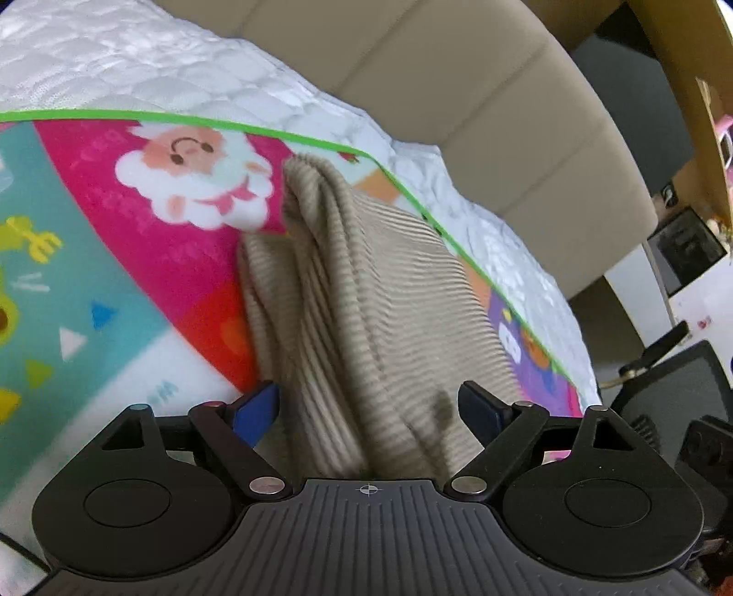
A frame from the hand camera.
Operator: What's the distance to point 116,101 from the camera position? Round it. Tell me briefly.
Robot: 18 cm.
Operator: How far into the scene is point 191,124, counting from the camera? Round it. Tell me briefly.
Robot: Close to 21 cm.
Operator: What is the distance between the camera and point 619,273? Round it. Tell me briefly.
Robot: 76 cm, roughly.
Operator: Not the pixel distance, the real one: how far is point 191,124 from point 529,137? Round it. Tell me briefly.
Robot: Looks like 48 cm.
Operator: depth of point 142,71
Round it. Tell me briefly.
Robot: Around 21 cm.
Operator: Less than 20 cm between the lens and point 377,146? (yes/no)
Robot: no
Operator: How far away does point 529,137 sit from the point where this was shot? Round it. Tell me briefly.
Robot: 46 cm or so.
